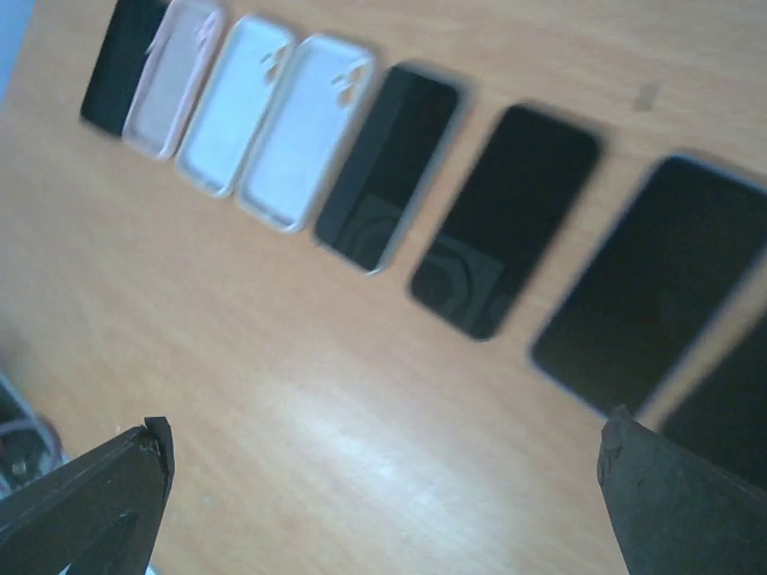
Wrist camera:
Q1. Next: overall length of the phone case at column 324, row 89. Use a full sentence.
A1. The longest measurement of the phone case at column 324, row 89 is around 157mm.

